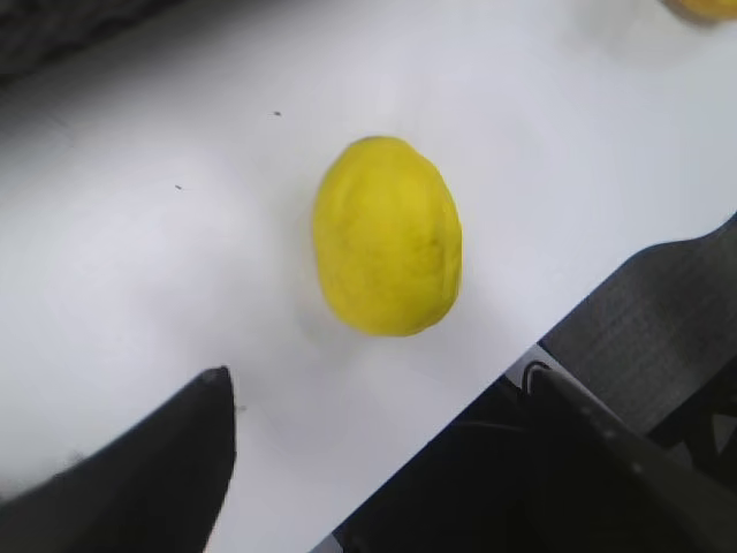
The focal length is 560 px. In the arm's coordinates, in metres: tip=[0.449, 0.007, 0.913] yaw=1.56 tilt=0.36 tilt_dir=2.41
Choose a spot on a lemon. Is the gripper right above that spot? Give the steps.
Lemon: at (385, 218)
Spot straight below the gripper: (302, 301)
Offset right in the picture ≈ 0.022 m
Offset up in the picture ≈ 0.040 m
Picture right, in the arm's axes = (cos(yaw), sin(yaw)) = (cos(1.56), sin(1.56)) = (0.011, 1.000)
Picture up, in the arm's axes = (-sin(yaw), cos(yaw)) = (-1.000, 0.011)
Move = offset right × picture right + offset up × picture up = 0.022 × (0.011, 1.000) + 0.040 × (-1.000, 0.011) = (-0.040, 0.022) m
New position = tip + move = (0.449, 0.007) + (-0.040, 0.022) = (0.409, 0.029) m
Distance to move = √((-0.040)² + 0.022²) = 0.046 m
Lined up (within 0.02 m)? 0.046 ≥ 0.02, so no
